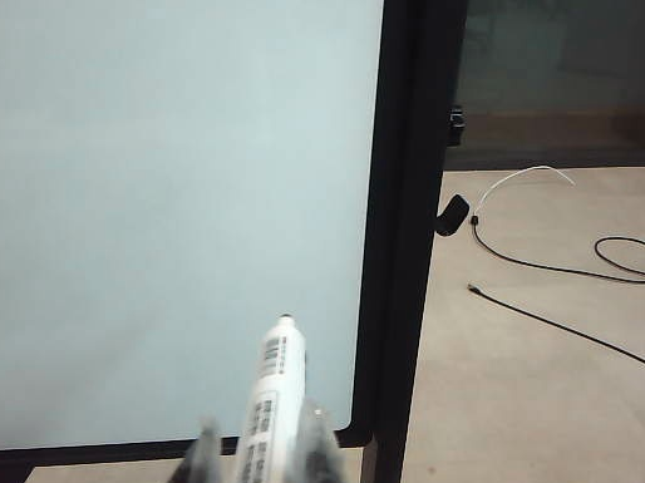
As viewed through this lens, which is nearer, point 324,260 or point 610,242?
point 324,260

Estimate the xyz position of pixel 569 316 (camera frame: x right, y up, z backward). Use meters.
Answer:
(0.696, -0.212, -1.640)

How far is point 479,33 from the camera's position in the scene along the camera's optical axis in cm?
221.0

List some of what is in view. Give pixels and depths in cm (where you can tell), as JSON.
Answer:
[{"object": "pen", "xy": [270, 400]}, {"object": "whiteboard", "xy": [132, 169], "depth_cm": 29.3}]

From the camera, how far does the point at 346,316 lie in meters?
0.354

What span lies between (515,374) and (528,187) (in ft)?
3.958

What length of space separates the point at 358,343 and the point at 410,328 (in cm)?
3.6

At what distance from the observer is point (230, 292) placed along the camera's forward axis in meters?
0.336

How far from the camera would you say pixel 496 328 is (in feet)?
5.185

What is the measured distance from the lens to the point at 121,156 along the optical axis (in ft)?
0.947

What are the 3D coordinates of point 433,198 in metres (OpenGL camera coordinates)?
(0.059, 0.023, -0.305)

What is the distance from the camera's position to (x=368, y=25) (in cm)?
27.1

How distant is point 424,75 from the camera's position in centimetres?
27.1

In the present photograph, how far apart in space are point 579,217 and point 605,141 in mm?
563

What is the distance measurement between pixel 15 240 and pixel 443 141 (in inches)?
9.12

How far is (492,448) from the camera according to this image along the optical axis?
1216mm

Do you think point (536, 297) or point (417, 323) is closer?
point (417, 323)

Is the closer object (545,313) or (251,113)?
(251,113)
